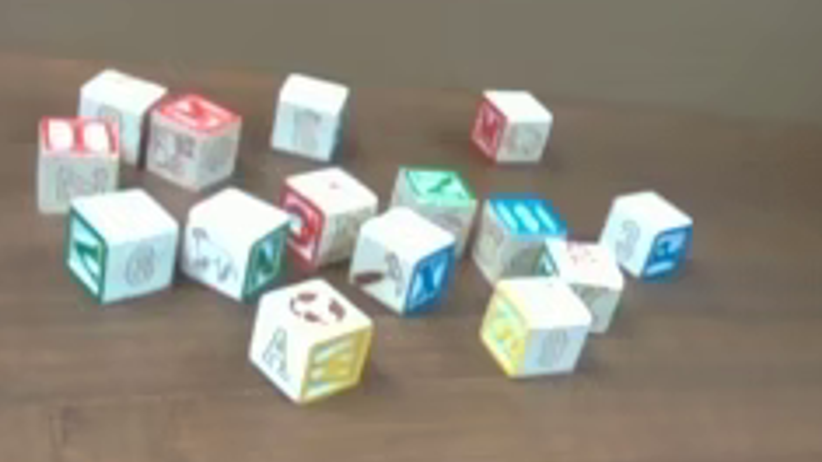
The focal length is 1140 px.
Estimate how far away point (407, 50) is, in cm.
66.9
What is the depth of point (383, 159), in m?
0.58
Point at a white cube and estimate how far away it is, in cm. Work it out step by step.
Pixel: (407, 250)
Opposite edges: (359, 238), (446, 282)
Size in pixels = √((446 − 359)² + (282 − 238)²) = 97 px
Real size ≈ 4.1 cm
Distance = focal length × real size ÷ size in pixels = 1140 × 4.1 ÷ 97 = 48.2 cm
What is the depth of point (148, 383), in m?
0.39
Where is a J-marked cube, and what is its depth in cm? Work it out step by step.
Pixel: (313, 330)
Opposite edges: (264, 294), (354, 383)
Size in pixels = √((354 − 264)² + (383 − 294)²) = 127 px
Real size ≈ 4.6 cm
Distance = focal length × real size ÷ size in pixels = 1140 × 4.6 ÷ 127 = 41.3 cm
